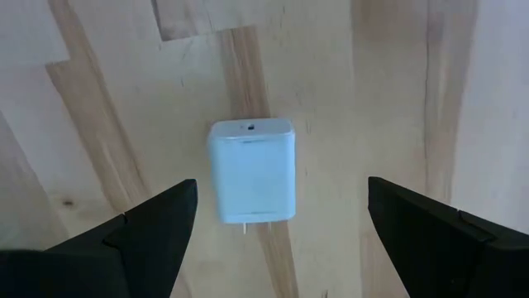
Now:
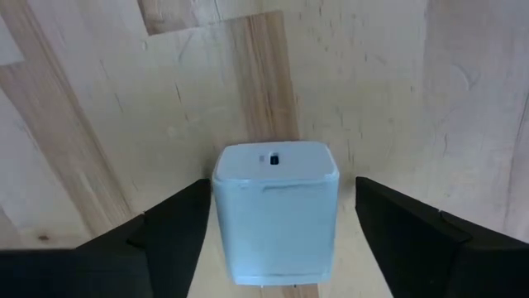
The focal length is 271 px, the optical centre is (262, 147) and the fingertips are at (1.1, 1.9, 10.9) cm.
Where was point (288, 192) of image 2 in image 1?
[259, 145]
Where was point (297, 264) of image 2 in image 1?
[269, 203]
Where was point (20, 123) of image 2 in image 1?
[61, 107]
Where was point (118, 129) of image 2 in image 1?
[137, 112]
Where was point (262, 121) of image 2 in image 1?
[242, 104]
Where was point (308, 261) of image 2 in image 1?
[277, 201]
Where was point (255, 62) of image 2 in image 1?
[237, 62]
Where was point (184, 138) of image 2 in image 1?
[185, 117]
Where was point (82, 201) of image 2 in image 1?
[103, 170]
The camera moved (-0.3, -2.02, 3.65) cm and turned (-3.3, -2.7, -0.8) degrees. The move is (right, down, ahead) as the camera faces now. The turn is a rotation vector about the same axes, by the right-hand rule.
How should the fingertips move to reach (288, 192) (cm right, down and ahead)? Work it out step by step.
Match in image 1: (259, 145)
Lens distortion: small
With the camera's turn undone = (259, 145) rotated by (3.3, 2.7, 0.8) degrees = (272, 129)
Disparity in y = 129 - 192 = -63 px
Pixels from centre = 129 - 147 = -18 px
Depth = (focal length × move down - pixels from centre × move ahead) / disparity = (271 × (-2.02) - (-18) × 3.65) / (-63) = (-547.42 - (-65.7)) / (-63) = -481.72 / (-63) = 7.6 cm
Right of the camera = (x - centre x) × depth / focal length = (288 - 262) × 7.6 / 271 = 0.7 cm
Down from the camera = (y - centre y) × depth / focal length = (192 - 147) × 7.6 / 271 = 1.3 cm
From the fingertips = (right, down, depth) - fingertips = (0.7, 1.3, 7.6) - (1.1, 1.9, 10.9) = (-0.4, -0.6, -3.3) cm
Would closing now pinch that exact spot? maybe
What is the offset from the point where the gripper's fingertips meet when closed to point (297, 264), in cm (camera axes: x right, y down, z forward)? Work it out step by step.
Match in image 1: (269, 203)
Lens distortion: small
With the camera's turn undone = (269, 203) rotated by (3.3, 2.7, 0.8) degrees = (281, 187)
Disparity in y = 187 - 264 = -77 px
Pixels from centre = 187 - 147 = 40 px
Depth = (focal length × move down - pixels from centre × move ahead) / disparity = (271 × (-2.02) - 40 × 3.65) / (-77) = (-547.42 - 146) / (-77) = -693.42 / (-77) = 9.0 cm
Right of the camera = (x - centre x) × depth / focal length = (297 - 262) × 9.0 / 271 = 1.2 cm
Down from the camera = (y - centre y) × depth / focal length = (264 - 147) × 9.0 / 271 = 3.9 cm
From the fingertips = (right, down, depth) - fingertips = (1.2, 3.9, 9.0) - (1.1, 1.9, 10.9) = (0.1, 2.0, -1.9) cm
Would closing now pinch that exact spot? maybe
